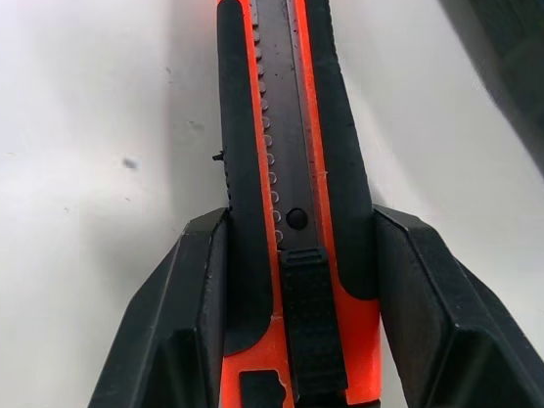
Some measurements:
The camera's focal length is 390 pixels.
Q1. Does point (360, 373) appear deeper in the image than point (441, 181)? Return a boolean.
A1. False

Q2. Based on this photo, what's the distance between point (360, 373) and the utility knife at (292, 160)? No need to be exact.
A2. About 5 cm.

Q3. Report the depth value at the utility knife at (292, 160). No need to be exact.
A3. About 9 cm.

